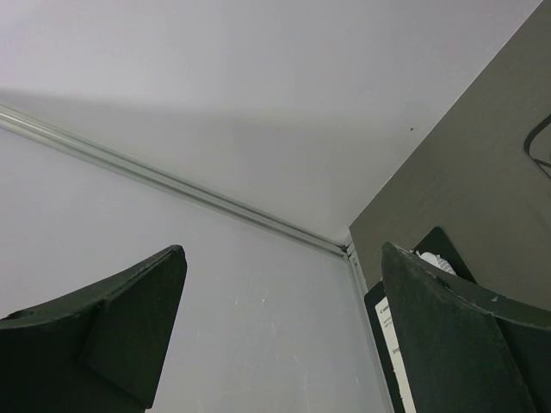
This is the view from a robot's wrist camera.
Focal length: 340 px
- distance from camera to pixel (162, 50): 0.583 m
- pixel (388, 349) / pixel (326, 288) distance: 0.211 m
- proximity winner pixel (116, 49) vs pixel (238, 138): pixel (116, 49)
